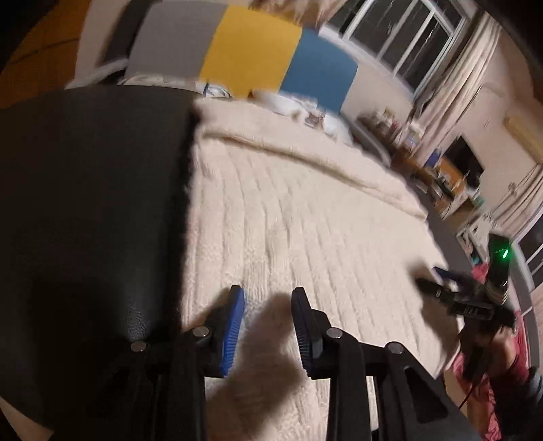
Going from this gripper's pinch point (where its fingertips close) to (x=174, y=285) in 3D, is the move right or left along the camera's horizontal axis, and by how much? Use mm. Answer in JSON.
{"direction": "left", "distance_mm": 60}

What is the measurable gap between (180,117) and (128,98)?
137mm

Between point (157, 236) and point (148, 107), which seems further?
point (148, 107)

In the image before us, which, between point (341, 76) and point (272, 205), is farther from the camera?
point (341, 76)

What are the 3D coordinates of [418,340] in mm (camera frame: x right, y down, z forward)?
(148, 101, 145)

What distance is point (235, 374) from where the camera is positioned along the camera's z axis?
0.291ft

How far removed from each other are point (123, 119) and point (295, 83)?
0.885 meters

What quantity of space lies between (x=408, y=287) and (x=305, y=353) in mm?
178

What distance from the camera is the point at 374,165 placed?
40.3 cm

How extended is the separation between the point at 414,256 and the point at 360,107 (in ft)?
4.649

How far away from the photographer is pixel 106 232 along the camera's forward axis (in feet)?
0.405

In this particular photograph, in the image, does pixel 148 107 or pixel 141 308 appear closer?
pixel 141 308

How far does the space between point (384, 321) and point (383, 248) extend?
95mm

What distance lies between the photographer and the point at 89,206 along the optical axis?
4.97 inches

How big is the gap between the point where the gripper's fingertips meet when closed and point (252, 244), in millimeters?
34

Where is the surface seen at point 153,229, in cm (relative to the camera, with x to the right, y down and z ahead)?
(-8.6, -0.6, 14.4)

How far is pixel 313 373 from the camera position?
0.218 feet

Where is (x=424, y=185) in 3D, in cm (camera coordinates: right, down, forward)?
(119.2, -39.1, 121.5)

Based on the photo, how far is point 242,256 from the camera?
0.439ft

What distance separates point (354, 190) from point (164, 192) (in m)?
0.242

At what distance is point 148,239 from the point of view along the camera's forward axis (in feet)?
0.451

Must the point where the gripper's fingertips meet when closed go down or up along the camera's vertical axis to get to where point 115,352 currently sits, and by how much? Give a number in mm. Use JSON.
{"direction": "down", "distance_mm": 32}

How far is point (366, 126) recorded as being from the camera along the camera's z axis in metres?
1.241

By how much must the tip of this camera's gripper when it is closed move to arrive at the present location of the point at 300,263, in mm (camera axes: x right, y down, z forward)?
(25, -16, 18)

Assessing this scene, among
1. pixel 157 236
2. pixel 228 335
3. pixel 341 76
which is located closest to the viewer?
pixel 228 335

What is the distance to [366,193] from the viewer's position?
290 mm

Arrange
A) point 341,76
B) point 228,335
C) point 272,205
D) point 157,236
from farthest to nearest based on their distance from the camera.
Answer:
point 341,76
point 272,205
point 157,236
point 228,335
